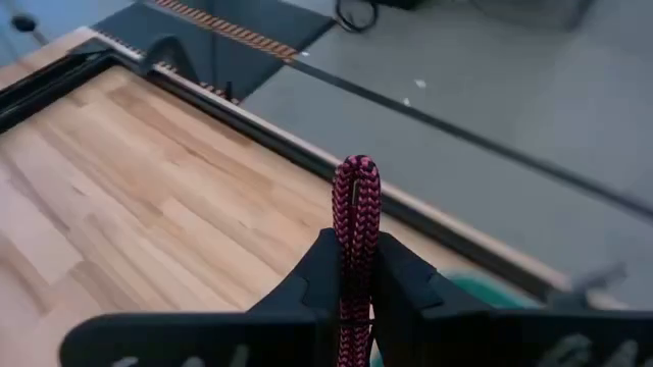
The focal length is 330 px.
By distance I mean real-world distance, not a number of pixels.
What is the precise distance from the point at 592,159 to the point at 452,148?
632mm

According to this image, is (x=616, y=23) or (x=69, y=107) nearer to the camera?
(x=69, y=107)

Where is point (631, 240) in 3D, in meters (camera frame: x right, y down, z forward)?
(1.202, 0.215, 1.281)

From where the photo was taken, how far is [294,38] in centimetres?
221.3

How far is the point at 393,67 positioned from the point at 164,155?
1.768 m

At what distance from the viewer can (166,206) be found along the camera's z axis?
16.95 inches

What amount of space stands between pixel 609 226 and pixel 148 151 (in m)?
1.655

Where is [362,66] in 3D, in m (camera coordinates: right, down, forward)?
(0.235, -0.717, 2.000)

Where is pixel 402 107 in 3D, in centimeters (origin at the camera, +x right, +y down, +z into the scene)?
(42.4, -41.9, 178.1)

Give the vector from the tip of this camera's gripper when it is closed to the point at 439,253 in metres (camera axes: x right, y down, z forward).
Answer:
(0.122, 0.060, 0.269)

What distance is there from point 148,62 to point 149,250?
1.139 ft

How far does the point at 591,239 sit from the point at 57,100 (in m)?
1.719

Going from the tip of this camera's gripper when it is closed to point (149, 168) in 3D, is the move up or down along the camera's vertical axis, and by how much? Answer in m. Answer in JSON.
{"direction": "up", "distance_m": 0.042}

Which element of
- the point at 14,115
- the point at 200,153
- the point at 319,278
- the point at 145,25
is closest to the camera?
the point at 319,278

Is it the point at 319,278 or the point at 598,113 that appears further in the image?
the point at 598,113

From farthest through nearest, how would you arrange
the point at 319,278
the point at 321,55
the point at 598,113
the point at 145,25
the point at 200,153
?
the point at 145,25, the point at 321,55, the point at 598,113, the point at 200,153, the point at 319,278

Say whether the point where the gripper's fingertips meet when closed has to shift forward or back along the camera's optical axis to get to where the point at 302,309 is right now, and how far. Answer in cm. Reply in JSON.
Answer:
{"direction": "back", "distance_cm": 5.0}

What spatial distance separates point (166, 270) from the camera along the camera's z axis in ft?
1.246

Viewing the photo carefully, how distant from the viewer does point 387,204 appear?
0.405m

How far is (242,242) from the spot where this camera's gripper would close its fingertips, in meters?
0.312

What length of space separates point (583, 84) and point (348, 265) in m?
2.321

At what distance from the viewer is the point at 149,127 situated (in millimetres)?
516

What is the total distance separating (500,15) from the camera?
2.263 meters

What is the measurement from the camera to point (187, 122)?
1.708 ft

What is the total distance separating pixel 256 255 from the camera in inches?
15.25

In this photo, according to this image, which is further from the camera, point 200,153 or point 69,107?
point 69,107

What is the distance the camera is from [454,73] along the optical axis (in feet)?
6.326
